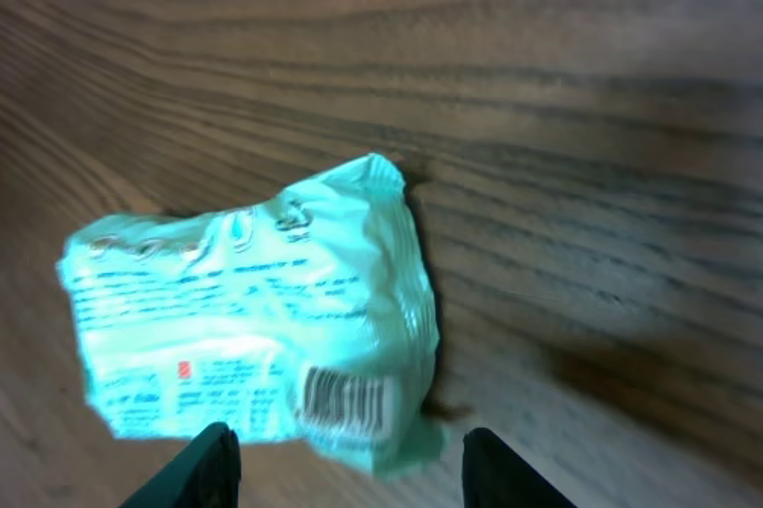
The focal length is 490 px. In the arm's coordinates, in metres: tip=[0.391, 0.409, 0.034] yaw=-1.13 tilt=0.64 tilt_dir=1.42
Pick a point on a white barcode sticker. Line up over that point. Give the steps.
White barcode sticker: pixel (345, 401)
Spot straight below the gripper: (418, 410)
Offset right in the image ≈ -0.016 m
Offset up in the image ≈ 0.001 m
Image right, in the arm's axes = (cos(yaw), sin(yaw)) = (cos(-1.13), sin(-1.13)) = (0.427, -0.904)
Image up, in the arm's axes = (-sin(yaw), cos(yaw)) = (0.904, 0.427)
Move = offset right × image right + offset up × image up = -0.016 × (0.427, -0.904) + 0.001 × (0.904, 0.427) = (-0.006, 0.015) m
Target = tip + move = (0.391, 0.409) + (-0.006, 0.015) = (0.385, 0.424) m
Length of the move = √((-0.006)² + 0.015²) = 0.016 m
Lined up before moving (within 0.02 m)? 0.016 < 0.02, so yes
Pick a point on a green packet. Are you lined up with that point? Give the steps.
Green packet: pixel (254, 308)
Spot straight below the gripper: (418, 410)
Offset right in the image ≈ -0.043 m
Offset up in the image ≈ 0.022 m
Image right, in the arm's axes = (cos(yaw), sin(yaw)) = (cos(-1.13), sin(-1.13)) = (0.427, -0.904)
Image up, in the arm's axes = (-sin(yaw), cos(yaw)) = (0.904, 0.427)
Move = offset right × image right + offset up × image up = -0.043 × (0.427, -0.904) + 0.022 × (0.904, 0.427) = (0.002, 0.048) m
Target = tip + move = (0.391, 0.409) + (0.002, 0.048) = (0.393, 0.457) m
Length of the move = √(0.002² + 0.048²) = 0.048 m
Lined up (within 0.02 m)? 0.048 ≥ 0.02, so no
